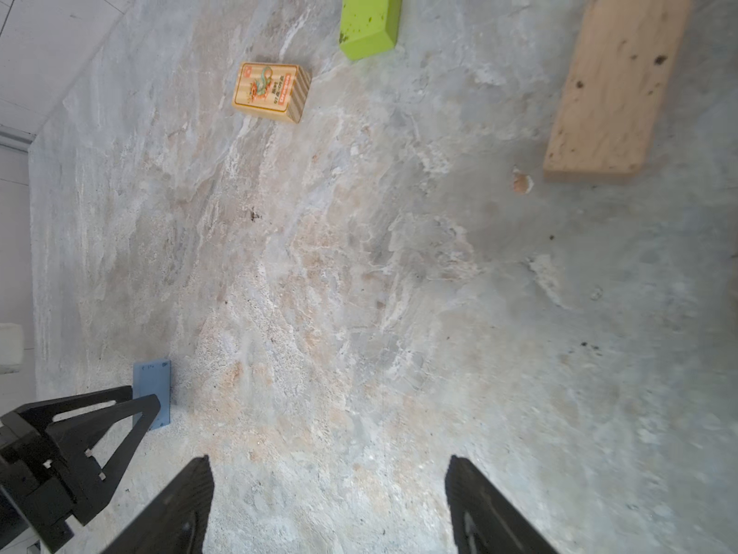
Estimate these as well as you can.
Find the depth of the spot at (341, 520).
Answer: I'd estimate 19 cm.
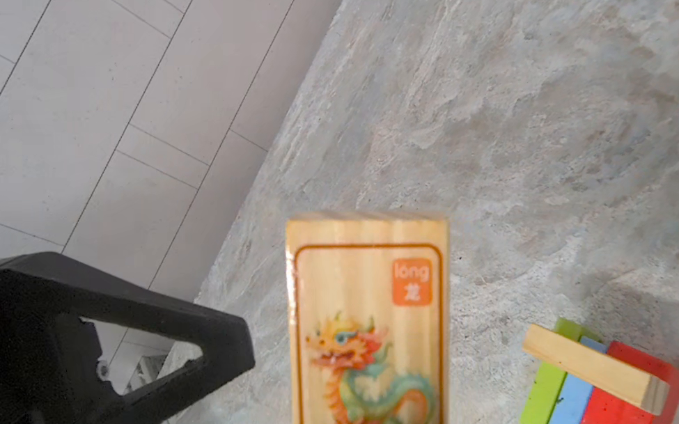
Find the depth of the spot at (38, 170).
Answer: I'd estimate 63 cm.
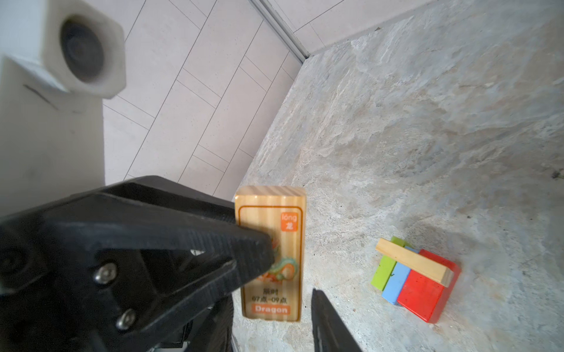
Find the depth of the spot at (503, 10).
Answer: I'd estimate 27 cm.
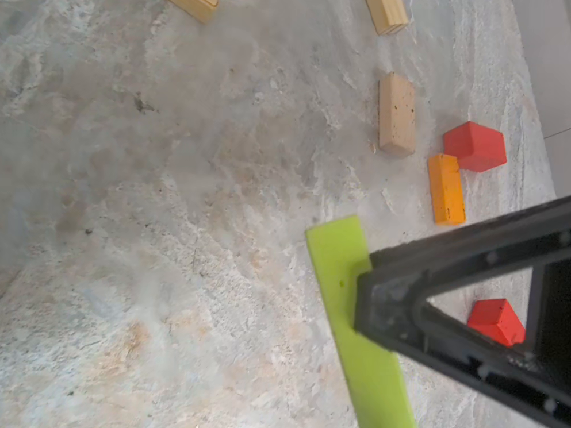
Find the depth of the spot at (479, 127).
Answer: I'd estimate 36 cm.
